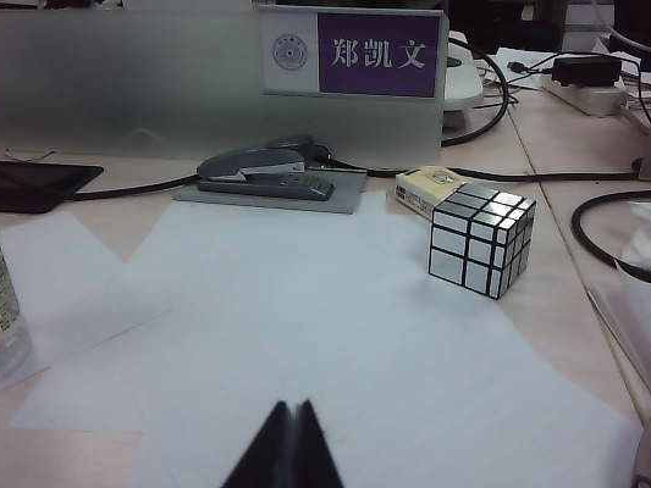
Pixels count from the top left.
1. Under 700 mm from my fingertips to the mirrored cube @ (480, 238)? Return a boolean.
true
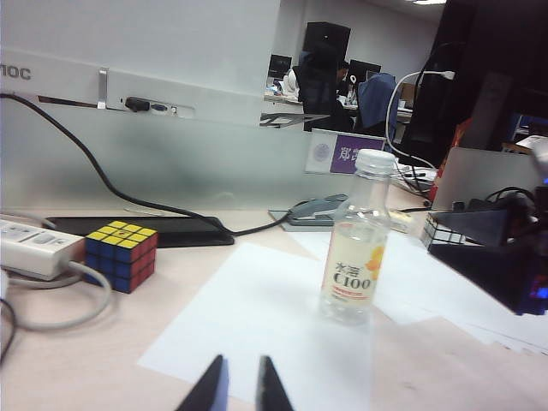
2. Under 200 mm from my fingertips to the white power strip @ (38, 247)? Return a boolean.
false
